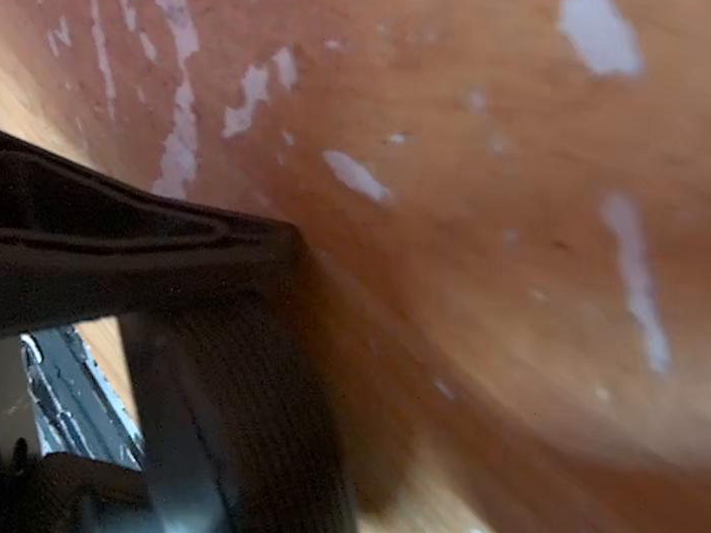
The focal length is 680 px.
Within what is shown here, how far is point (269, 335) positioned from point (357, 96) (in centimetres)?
3.9

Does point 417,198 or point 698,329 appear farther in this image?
point 417,198

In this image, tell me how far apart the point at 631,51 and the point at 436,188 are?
3.3 cm

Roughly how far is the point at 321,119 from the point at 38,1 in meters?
0.149

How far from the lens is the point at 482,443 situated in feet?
0.349

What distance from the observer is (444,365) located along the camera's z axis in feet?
0.355

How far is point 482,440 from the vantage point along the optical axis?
0.106m

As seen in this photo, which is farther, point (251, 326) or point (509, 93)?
point (251, 326)

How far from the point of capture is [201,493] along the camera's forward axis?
102mm

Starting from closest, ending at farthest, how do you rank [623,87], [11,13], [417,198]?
[623,87] → [417,198] → [11,13]

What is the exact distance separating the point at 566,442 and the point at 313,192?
0.184ft

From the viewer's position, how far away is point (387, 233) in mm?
110

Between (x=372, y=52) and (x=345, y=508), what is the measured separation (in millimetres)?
68

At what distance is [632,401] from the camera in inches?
3.36

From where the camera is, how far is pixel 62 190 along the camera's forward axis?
0.134m

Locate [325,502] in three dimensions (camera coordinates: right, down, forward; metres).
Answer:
(-0.005, 0.034, 0.109)

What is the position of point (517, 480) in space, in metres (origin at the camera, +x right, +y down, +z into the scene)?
(0.022, 0.028, 0.103)

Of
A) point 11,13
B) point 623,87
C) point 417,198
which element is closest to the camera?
point 623,87

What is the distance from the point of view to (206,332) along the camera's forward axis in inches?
4.23

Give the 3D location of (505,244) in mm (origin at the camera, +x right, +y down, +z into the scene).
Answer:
(19, -3, 93)

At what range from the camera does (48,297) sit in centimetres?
10.0

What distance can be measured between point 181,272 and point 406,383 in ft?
0.136

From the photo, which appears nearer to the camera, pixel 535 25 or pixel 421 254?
pixel 535 25
